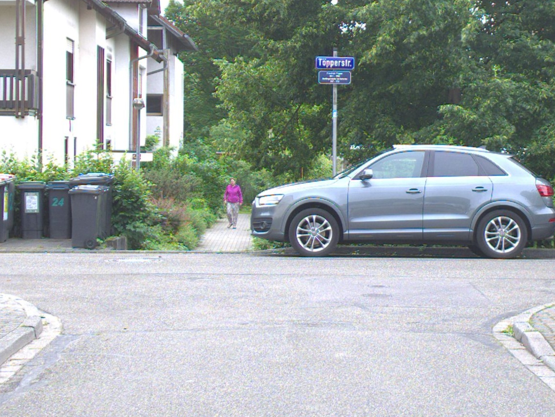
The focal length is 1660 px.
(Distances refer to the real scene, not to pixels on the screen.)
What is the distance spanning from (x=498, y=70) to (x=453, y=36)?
2.26 metres

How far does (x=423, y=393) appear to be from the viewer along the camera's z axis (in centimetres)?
1037

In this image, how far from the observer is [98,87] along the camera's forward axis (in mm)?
49208

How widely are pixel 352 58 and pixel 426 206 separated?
3.50 meters

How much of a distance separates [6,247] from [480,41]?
7.87m

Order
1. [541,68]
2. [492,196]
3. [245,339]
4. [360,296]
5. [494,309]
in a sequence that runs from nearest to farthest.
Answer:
1. [245,339]
2. [494,309]
3. [360,296]
4. [492,196]
5. [541,68]

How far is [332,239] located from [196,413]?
13388mm

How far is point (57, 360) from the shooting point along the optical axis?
12.1m

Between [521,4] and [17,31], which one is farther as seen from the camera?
[17,31]

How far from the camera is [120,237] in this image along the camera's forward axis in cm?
2672

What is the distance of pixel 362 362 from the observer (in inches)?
466

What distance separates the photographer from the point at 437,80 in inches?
1044

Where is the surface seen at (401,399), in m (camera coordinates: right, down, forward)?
(0.76, 1.16, 10.12)

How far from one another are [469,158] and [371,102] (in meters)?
5.63

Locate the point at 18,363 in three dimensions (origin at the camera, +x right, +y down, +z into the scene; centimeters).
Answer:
(-187, 110, 1197)

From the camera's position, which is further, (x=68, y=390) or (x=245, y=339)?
(x=245, y=339)

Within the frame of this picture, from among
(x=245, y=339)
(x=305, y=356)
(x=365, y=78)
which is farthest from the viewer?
(x=365, y=78)

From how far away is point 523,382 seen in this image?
1100 cm

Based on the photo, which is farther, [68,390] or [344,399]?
[68,390]

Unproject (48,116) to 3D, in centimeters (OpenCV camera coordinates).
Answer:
(-551, -220, 3993)

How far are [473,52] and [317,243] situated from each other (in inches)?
196

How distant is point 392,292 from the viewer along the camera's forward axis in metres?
17.5

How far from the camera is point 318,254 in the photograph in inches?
898
